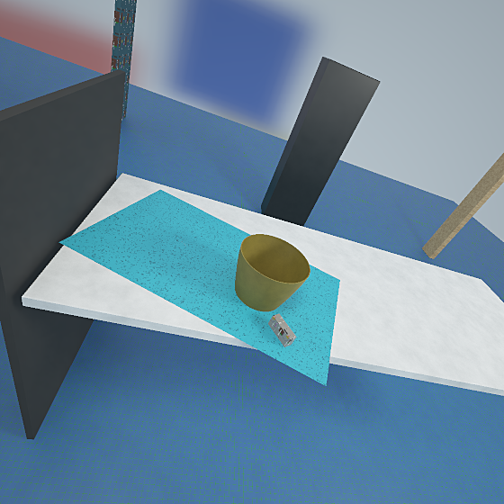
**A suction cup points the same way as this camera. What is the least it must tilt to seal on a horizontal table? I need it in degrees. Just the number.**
56

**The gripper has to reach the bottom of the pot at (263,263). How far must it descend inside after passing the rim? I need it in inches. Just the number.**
4.9

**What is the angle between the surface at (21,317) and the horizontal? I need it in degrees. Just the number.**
90

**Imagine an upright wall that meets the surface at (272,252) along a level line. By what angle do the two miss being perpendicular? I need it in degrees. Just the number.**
80

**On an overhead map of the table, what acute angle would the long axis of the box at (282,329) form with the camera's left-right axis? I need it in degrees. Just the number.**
57

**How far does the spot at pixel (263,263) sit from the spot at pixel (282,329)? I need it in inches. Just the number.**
8.5

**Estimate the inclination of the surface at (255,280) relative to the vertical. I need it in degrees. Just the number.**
8

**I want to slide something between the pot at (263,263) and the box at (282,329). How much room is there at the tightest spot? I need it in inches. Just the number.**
0.9

